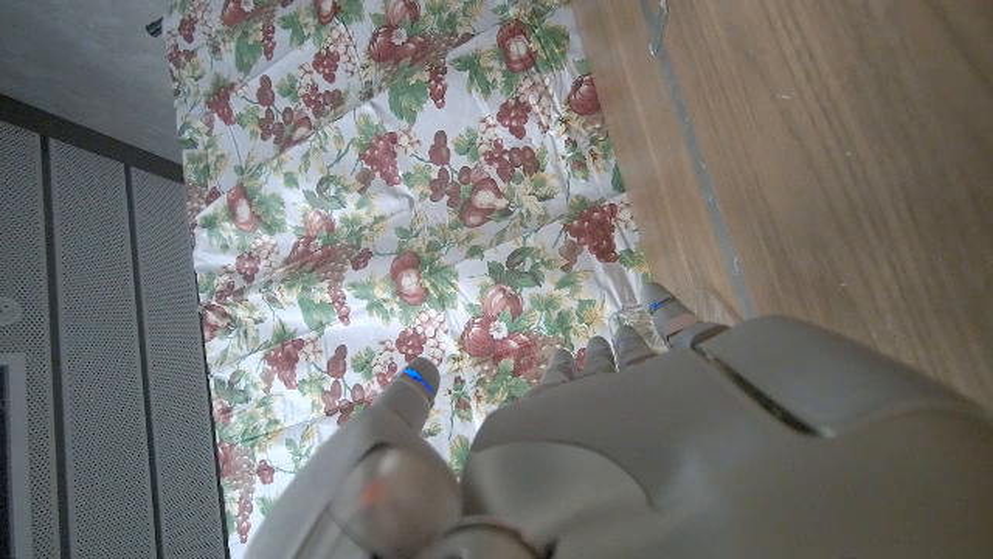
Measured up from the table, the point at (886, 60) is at 0.0 cm.
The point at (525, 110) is 11.3 cm above the table.
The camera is 11.2 cm above the table.
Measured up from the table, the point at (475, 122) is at 20.0 cm.
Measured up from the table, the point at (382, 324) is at 44.4 cm.
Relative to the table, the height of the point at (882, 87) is 0.0 cm.
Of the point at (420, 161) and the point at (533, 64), the point at (420, 161) is higher.
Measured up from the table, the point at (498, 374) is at 25.7 cm.
